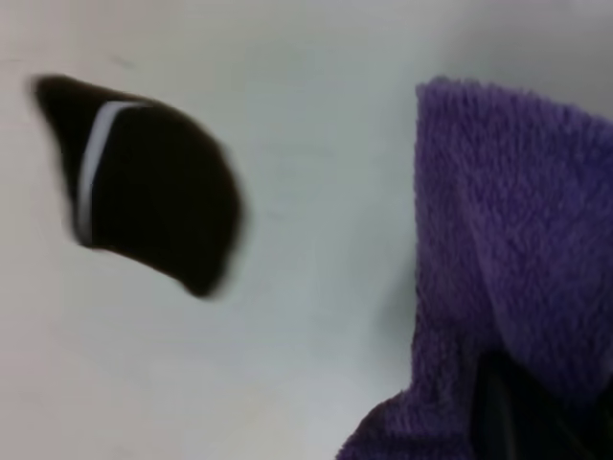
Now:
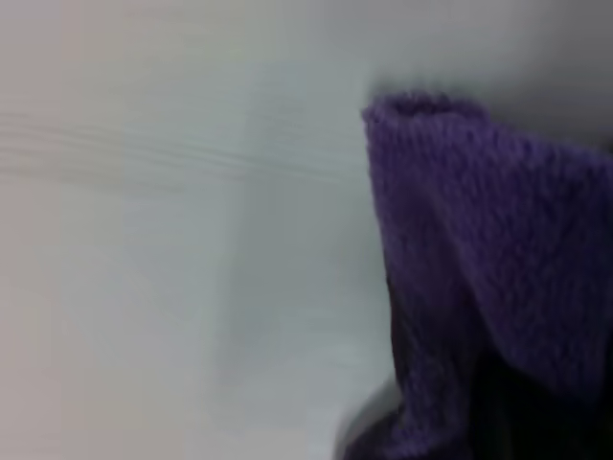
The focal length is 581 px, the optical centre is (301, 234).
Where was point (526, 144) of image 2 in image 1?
moved
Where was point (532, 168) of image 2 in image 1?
moved
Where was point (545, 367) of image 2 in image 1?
moved
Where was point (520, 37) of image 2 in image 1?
out of view
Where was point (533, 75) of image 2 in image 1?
out of view
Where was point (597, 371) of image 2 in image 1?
on the gripper
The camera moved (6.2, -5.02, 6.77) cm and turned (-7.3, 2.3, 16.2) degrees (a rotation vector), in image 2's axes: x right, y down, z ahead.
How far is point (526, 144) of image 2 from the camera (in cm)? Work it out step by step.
Match in image 1: it moved, so can't triangulate
Depth ≈ 11.2 cm
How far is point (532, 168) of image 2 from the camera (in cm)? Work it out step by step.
Match in image 1: it moved, so can't triangulate
Depth ≈ 11.0 cm
